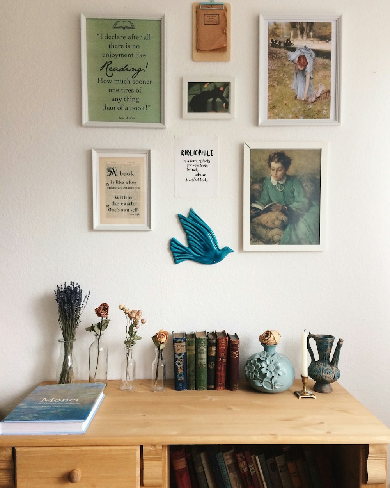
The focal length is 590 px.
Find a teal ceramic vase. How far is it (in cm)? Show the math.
Position in the image: (269, 371)
Opposite edges: (246, 362), (293, 380)
Size in pixels = sqrt((293 - 246)^2 + (380 - 362)^2) = 50 px
True size: about 15.4 cm
Distance from the camera = focal length * true size / size in pixels = 590 * 15.4 / 50 = 181.7 cm
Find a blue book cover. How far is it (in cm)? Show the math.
Position in the image: (179, 360)
Opposite edges: (179, 332), (181, 389)
Size in pixels = sqrt((181 - 179)^2 + (389 - 332)^2) = 57 px
True size: about 17.7 cm
Distance from the camera = focal length * true size / size in pixels = 590 * 17.7 / 57 = 183.2 cm
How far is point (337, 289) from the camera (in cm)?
194.7
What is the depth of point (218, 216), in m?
1.928
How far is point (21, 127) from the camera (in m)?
1.893
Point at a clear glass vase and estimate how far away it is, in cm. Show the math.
Position in the image: (98, 360)
Opposite edges: (97, 382), (98, 333)
Size in pixels = sqrt((98 - 97)^2 + (382 - 333)^2) = 49 px
True size: about 15.5 cm
Distance from the camera = focal length * true size / size in pixels = 590 * 15.5 / 49 = 186.6 cm
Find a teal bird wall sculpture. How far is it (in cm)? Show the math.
Position in the image: (197, 242)
Opposite edges: (177, 216), (218, 261)
Size in pixels = sqrt((218 - 177)^2 + (261 - 216)^2) = 61 px
True size: about 20.2 cm
Distance from the camera = focal length * true size / size in pixels = 590 * 20.2 / 61 = 195.4 cm
